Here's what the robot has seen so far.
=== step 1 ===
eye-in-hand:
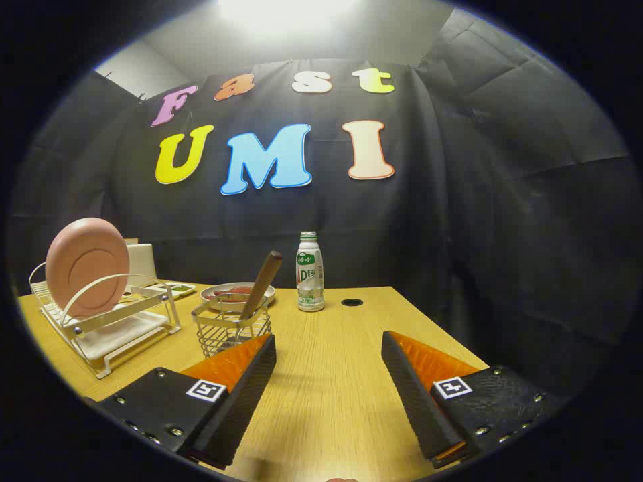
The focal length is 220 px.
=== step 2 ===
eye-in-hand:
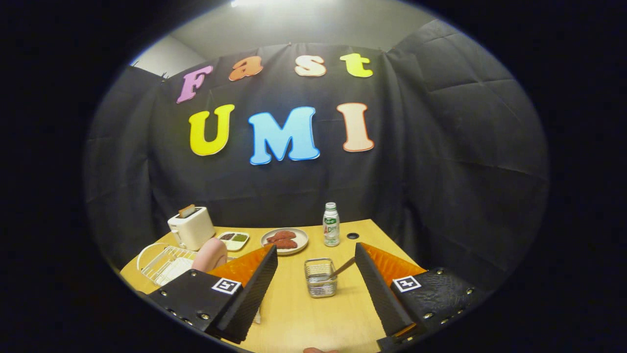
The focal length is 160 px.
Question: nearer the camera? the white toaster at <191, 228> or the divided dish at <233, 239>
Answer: the white toaster

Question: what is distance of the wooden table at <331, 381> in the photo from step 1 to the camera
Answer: approximately 7.3 inches

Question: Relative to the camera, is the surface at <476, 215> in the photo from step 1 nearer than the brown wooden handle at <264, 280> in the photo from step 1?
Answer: no

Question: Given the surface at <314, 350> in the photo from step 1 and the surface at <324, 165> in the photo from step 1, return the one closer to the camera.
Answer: the surface at <314, 350> in the photo from step 1

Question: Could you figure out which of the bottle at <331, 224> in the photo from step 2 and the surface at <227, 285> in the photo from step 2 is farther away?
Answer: the bottle at <331, 224> in the photo from step 2

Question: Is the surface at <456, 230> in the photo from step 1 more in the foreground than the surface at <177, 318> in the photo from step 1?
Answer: no

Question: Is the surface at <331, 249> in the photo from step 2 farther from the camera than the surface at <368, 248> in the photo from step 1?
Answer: no

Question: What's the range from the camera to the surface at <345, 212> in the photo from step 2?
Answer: approximately 32.4 inches

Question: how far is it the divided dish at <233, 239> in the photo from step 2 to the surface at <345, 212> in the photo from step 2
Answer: approximately 22.5 inches

